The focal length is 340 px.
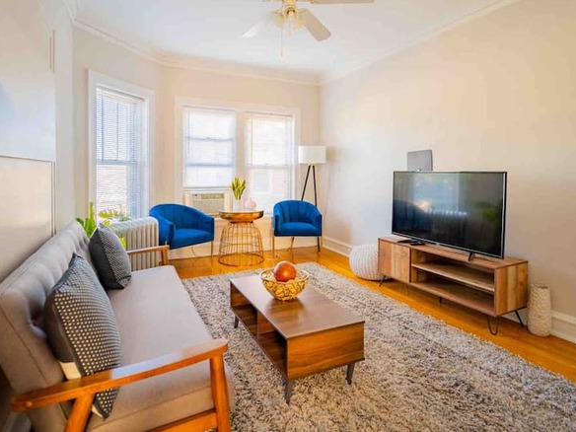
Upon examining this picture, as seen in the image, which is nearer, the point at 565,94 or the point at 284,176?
the point at 565,94

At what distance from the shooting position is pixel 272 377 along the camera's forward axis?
6.59ft

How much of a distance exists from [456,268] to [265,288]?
6.42 feet

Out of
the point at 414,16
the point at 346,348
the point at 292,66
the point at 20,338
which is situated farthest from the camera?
the point at 292,66

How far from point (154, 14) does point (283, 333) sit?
11.2 ft

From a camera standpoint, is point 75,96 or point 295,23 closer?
point 295,23

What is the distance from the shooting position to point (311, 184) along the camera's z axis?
19.0 feet

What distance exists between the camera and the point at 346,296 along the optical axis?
3363 millimetres

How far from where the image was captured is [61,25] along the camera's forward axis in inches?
112

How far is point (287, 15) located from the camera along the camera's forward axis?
247 cm

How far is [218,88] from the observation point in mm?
5031

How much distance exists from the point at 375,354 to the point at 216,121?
4089 mm

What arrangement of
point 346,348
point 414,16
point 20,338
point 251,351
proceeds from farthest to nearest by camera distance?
point 414,16 → point 251,351 → point 346,348 → point 20,338

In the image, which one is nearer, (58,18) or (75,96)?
(58,18)

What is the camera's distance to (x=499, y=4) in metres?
2.96

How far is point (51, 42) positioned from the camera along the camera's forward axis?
2.40 meters

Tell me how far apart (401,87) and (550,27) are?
5.29 ft

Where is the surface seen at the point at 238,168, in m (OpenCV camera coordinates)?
(-0.78, -0.75, 5.29)

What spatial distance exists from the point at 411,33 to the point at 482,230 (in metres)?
2.39

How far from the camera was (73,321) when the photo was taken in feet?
3.71

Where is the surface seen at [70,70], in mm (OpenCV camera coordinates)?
(-2077, -1390, 3209)

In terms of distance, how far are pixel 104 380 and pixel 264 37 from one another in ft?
13.0

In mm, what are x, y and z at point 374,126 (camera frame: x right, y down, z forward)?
(1171, -1212, 4558)
